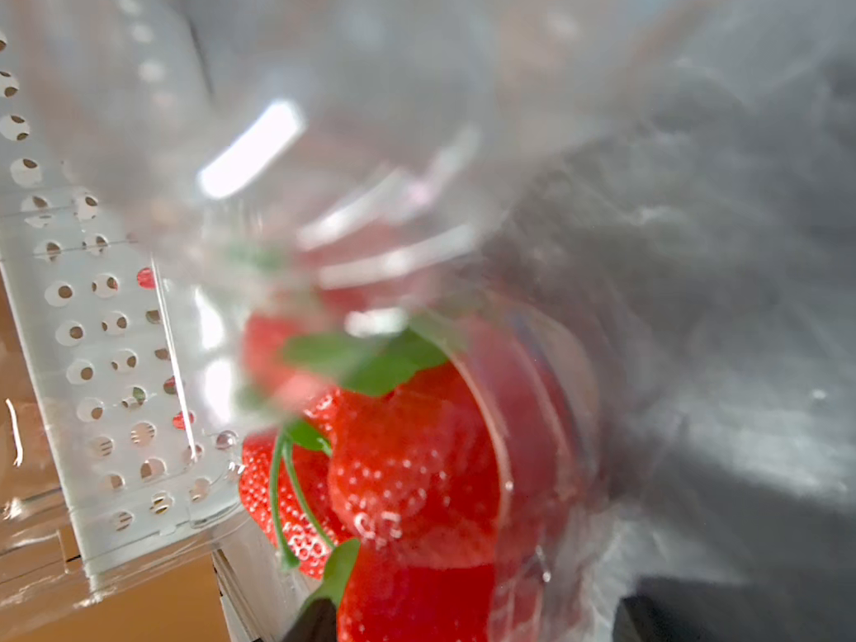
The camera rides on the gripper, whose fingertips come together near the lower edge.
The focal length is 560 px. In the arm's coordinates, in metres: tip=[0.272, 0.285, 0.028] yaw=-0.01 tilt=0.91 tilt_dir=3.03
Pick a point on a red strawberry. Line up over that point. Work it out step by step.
Red strawberry: pixel (414, 615)
Going straight down, the gripper lands at: (482, 630)
Gap right in the picture ≈ -0.005 m
Gap up in the picture ≈ 0.007 m
Picture right, in the arm's axes = (cos(yaw), sin(yaw)) = (cos(-0.01), sin(-0.01)) = (1.000, -0.010)
Picture up, in the arm's axes = (-sin(yaw), cos(yaw)) = (0.010, 1.000)
Move = gap right · picture right + gap up · picture up = -0.005 · (1.000, -0.010) + 0.007 · (0.010, 1.000) = (-0.005, 0.007) m
New position = tip + move = (0.272, 0.285) + (-0.005, 0.007) = (0.267, 0.292) m
Distance to move = √((-0.005)² + 0.007²) = 0.009 m
Lined up before moving (within 0.02 m)? 0.009 < 0.02, so yes
